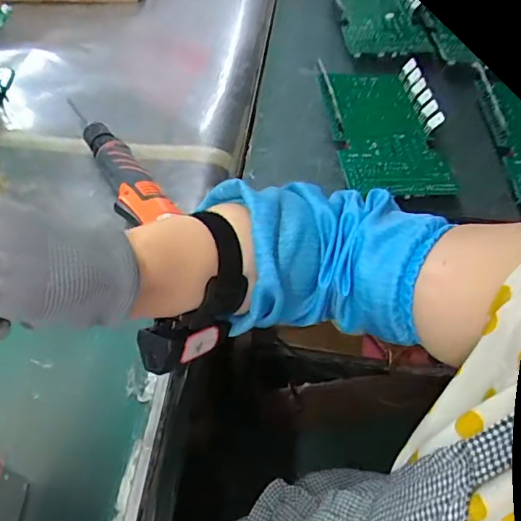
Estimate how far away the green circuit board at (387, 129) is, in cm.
62.2
